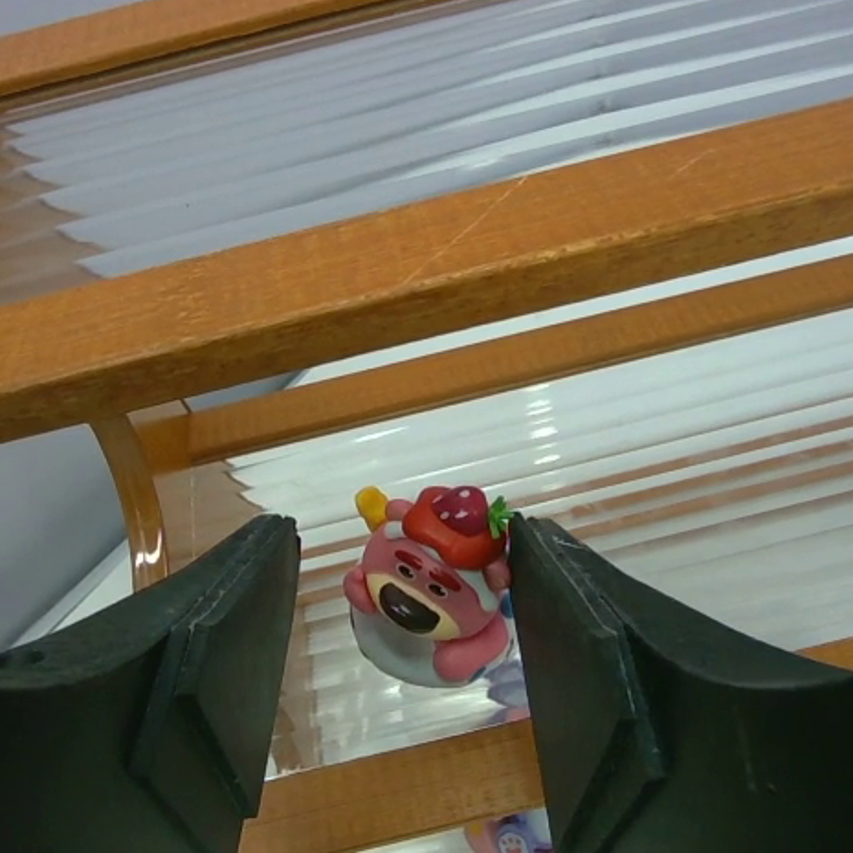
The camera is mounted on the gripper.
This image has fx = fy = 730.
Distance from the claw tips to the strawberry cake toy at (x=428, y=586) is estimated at 2 centimetres.
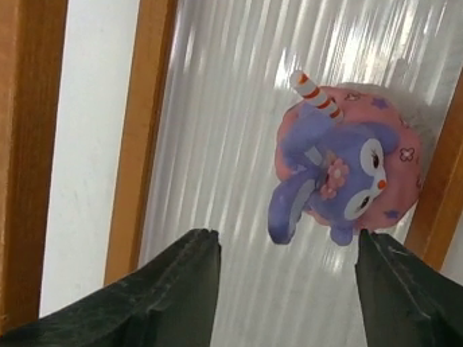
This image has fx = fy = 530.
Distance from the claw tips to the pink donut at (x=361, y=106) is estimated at 6 centimetres.
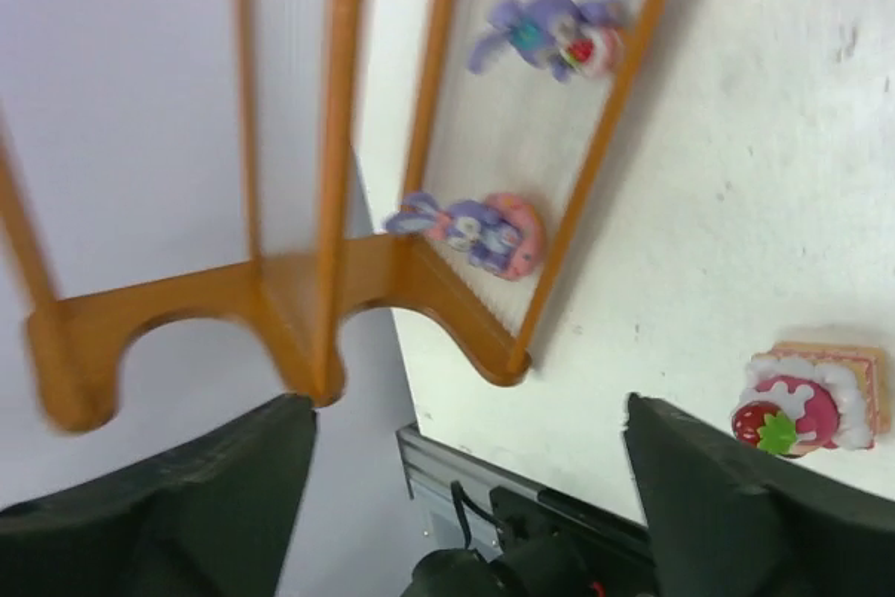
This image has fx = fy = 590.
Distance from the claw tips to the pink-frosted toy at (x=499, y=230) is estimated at 25 centimetres.
